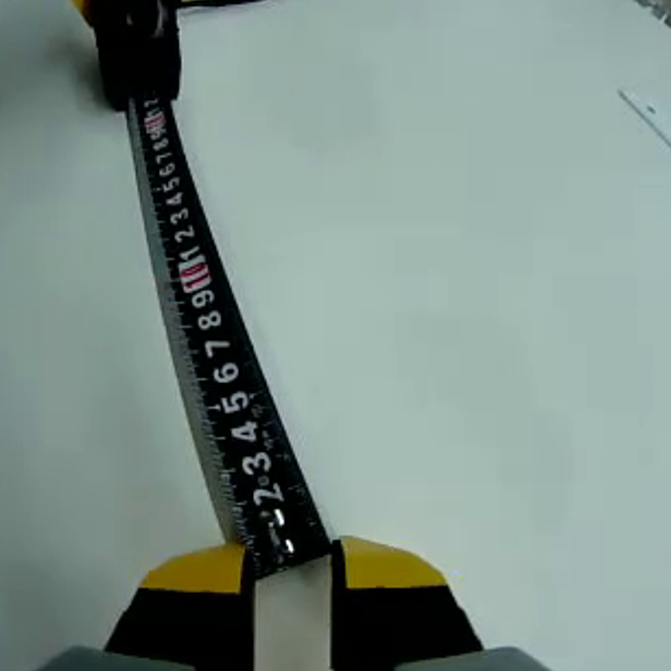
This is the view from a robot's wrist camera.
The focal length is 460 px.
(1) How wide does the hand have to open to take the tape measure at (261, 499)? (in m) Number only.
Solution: 0.027
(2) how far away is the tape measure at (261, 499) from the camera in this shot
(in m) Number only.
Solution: 0.126
